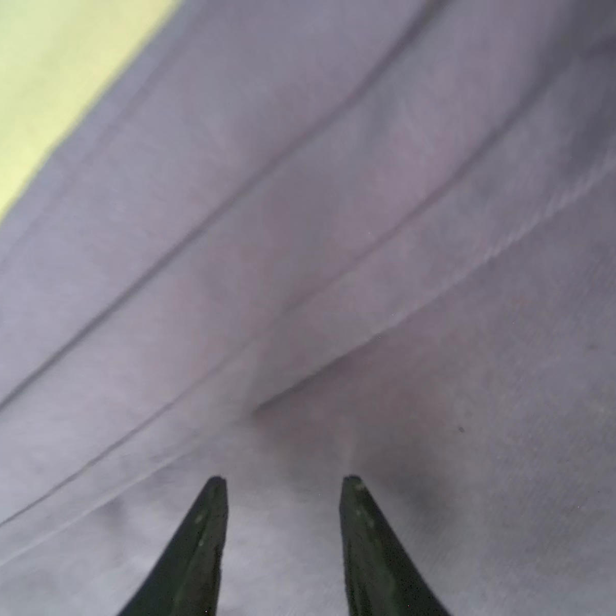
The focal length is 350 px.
- What's the remaining forward stroke to the cloth at (394,242)? Roughly is fine. Tell me briefly.
- Something like 0.04 m.
- Tell me the sideways offset of the cloth at (394,242) relative to the end effector. Roughly is fine. Tell me briefly.
- Roughly 0.04 m right.
- State the up/down offset of the cloth at (394,242) from the gripper's pointing line in the gripper frame. Roughly is fine. Tell me briefly.
- About 0.06 m up.
